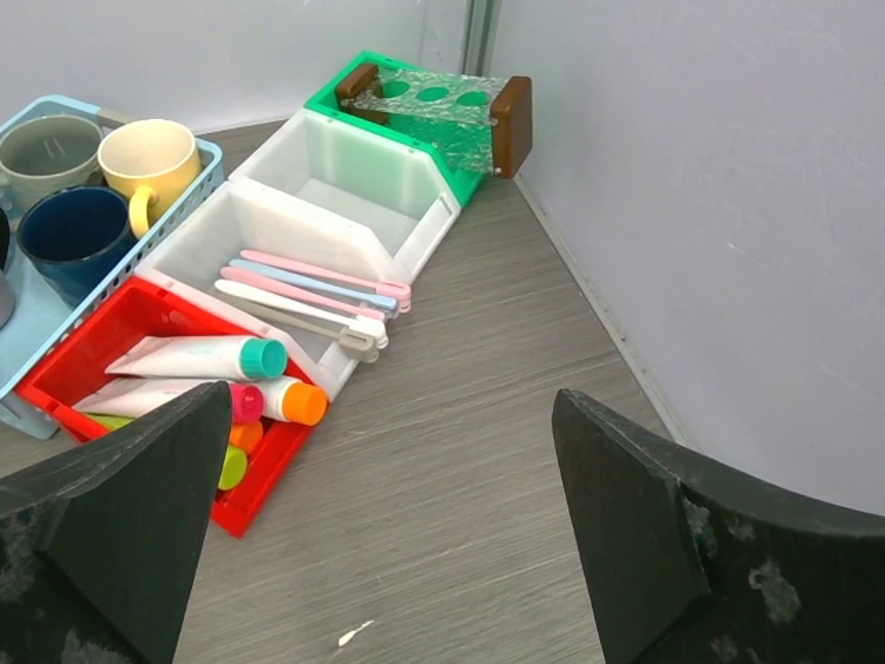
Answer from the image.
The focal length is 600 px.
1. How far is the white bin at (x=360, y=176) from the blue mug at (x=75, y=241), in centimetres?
26.9 centimetres
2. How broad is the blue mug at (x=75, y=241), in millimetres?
91 millimetres
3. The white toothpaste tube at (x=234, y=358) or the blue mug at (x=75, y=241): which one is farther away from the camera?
The blue mug
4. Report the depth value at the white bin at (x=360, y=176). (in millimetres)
603 millimetres
